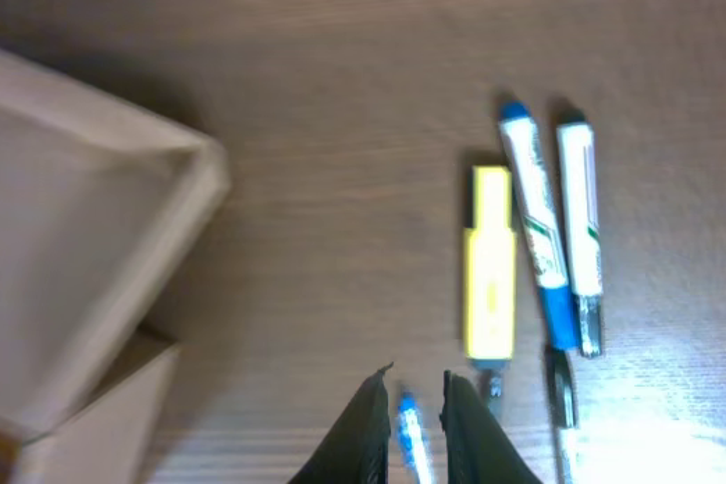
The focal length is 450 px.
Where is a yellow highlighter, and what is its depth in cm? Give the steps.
Location: (488, 333)
Opposite edges: (466, 291), (515, 291)
Size in the image = 515 − 466 = 49 px
True size ≈ 2.7 cm
Depth = focal length × true size ÷ size in the image = 450 × 2.7 ÷ 49 = 24.8 cm
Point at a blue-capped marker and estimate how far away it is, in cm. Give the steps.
Location: (516, 123)
Opposite edges: (512, 103), (570, 350)
Size in the image = √((570 − 512)² + (350 − 103)²) = 254 px
True size ≈ 14.3 cm
Depth = focal length × true size ÷ size in the image = 450 × 14.3 ÷ 254 = 25.3 cm
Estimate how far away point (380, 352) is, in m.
0.277
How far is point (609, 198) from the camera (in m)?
0.258
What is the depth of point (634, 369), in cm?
27.5
